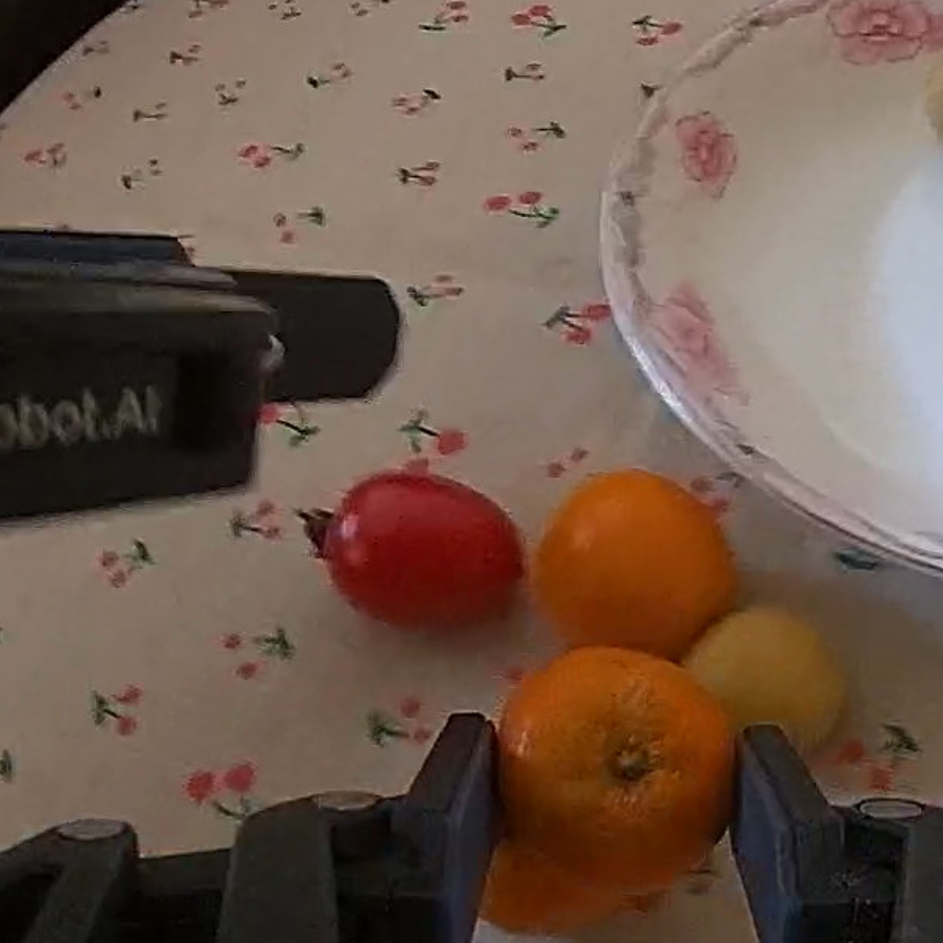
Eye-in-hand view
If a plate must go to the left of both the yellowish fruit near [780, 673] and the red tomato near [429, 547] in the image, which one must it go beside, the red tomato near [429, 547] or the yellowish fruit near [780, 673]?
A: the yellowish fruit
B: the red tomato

B

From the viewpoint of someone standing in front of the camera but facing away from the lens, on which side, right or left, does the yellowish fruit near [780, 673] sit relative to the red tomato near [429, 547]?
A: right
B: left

A

